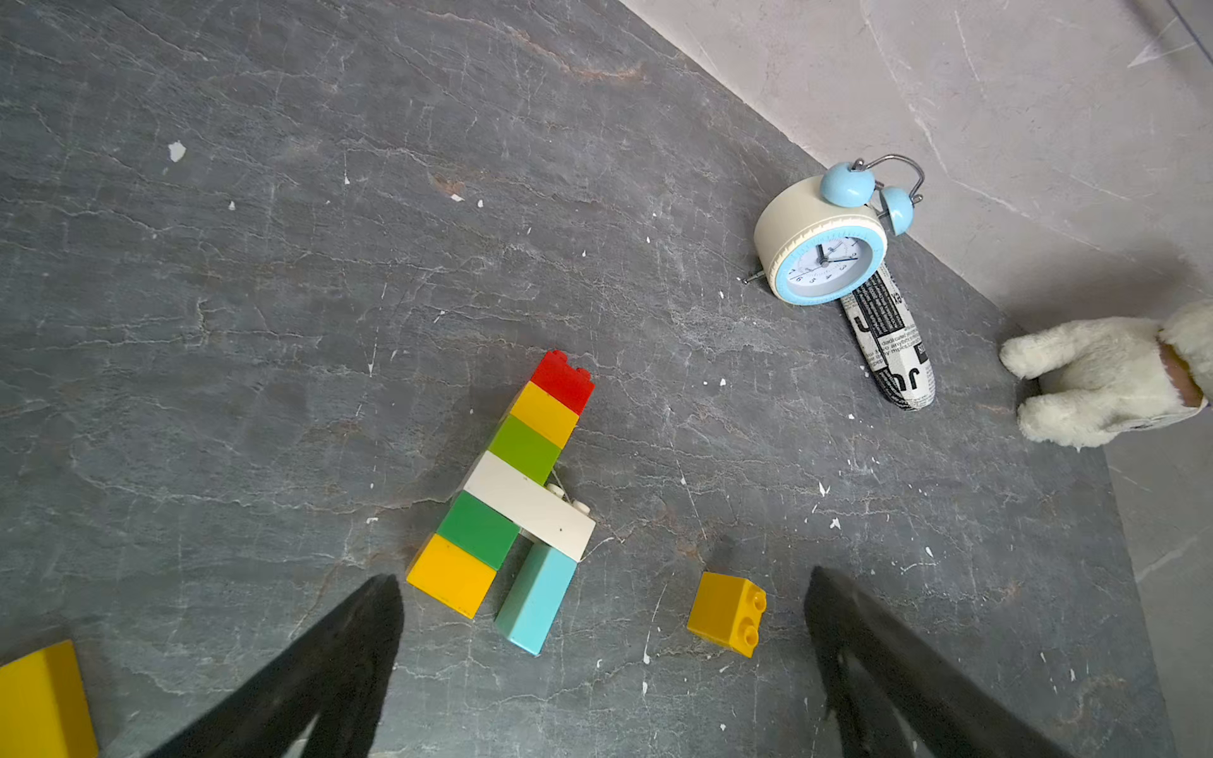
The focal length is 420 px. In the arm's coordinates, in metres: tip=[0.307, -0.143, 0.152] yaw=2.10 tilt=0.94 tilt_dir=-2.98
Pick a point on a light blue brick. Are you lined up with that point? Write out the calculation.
Light blue brick: pixel (537, 597)
Spot straight below the gripper: (495, 575)
Offset right in the picture ≈ 0.020 m
Offset up in the picture ≈ -0.008 m
Picture right, in the arm's axes = (cos(yaw), sin(yaw)) = (cos(2.10), sin(2.10)) = (-0.505, 0.863)
Picture up, in the arm's axes = (-sin(yaw), cos(yaw)) = (-0.863, -0.505)
Move = offset right × picture right + offset up × picture up = 0.020 × (-0.505, 0.863) + (-0.008) × (-0.863, -0.505) = (-0.003, 0.021) m
Target = tip + move = (0.307, -0.143) + (-0.003, 0.021) = (0.304, -0.122) m
Length of the move = √((-0.003)² + 0.021²) = 0.021 m
Lined up (within 0.02 m)? 0.021 ≥ 0.02, so no
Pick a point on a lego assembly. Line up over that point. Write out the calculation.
Lego assembly: pixel (518, 480)
Spot straight below the gripper: (495, 575)
Offset right in the picture ≈ 0.007 m
Offset up in the picture ≈ 0.039 m
Picture right, in the arm's axes = (cos(yaw), sin(yaw)) = (cos(2.10), sin(2.10)) = (-0.505, 0.863)
Picture up, in the arm's axes = (-sin(yaw), cos(yaw)) = (-0.863, -0.505)
Move = offset right × picture right + offset up × picture up = 0.007 × (-0.505, 0.863) + 0.039 × (-0.863, -0.505) = (-0.037, -0.014) m
Target = tip + move = (0.307, -0.143) + (-0.037, -0.014) = (0.270, -0.157) m
Length of the move = √((-0.037)² + (-0.014)²) = 0.040 m
Already lined up (within 0.02 m)? 0.040 ≥ 0.02, so no
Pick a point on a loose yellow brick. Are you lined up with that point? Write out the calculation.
Loose yellow brick: pixel (728, 613)
Spot straight below the gripper: (495, 575)
Offset right in the picture ≈ 0.125 m
Offset up in the picture ≈ -0.020 m
Picture right, in the arm's axes = (cos(yaw), sin(yaw)) = (cos(2.10), sin(2.10)) = (-0.505, 0.863)
Picture up, in the arm's axes = (-sin(yaw), cos(yaw)) = (-0.863, -0.505)
Move = offset right × picture right + offset up × picture up = 0.125 × (-0.505, 0.863) + (-0.020) × (-0.863, -0.505) = (-0.046, 0.118) m
Target = tip + move = (0.307, -0.143) + (-0.046, 0.118) = (0.261, -0.025) m
Length of the move = √((-0.046)² + 0.118²) = 0.127 m
Lined up (within 0.02 m)? 0.127 ≥ 0.02, so no
